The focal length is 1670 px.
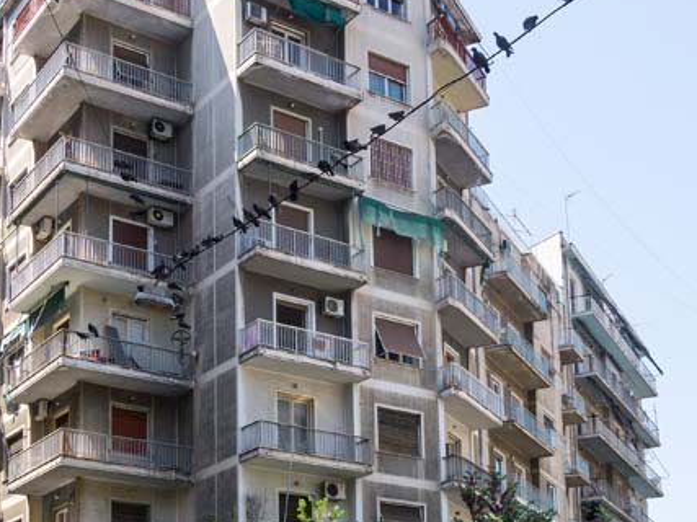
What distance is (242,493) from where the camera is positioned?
41.5 meters

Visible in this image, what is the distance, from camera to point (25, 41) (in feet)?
155

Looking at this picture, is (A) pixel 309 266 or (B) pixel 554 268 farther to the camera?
(B) pixel 554 268

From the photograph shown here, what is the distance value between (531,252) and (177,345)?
2763 centimetres

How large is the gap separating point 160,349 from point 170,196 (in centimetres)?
421

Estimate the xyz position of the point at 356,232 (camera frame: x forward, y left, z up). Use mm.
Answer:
(45712, -223, 786)

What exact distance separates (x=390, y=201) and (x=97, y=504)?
11700 millimetres

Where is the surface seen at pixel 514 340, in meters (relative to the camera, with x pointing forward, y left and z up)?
(53.99, -5.38, -2.56)

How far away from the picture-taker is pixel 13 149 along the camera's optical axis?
164 feet

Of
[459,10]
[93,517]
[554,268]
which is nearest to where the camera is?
[93,517]

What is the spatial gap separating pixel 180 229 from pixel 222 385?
5.18 m

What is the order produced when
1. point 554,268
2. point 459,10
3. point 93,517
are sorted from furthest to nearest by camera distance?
point 554,268, point 459,10, point 93,517

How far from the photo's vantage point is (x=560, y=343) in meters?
66.6

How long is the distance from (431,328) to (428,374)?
1.36 meters

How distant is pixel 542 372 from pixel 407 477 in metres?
14.2

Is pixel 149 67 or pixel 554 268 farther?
pixel 554 268

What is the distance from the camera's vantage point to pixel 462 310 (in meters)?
47.8

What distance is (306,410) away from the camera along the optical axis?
4359 cm

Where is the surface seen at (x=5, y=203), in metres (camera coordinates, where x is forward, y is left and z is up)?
(50.03, 10.28, 1.74)

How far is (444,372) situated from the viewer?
46818 mm

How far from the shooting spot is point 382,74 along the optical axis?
1898 inches

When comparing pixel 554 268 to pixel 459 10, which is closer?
pixel 459 10

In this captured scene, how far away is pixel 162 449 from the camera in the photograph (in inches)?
1716
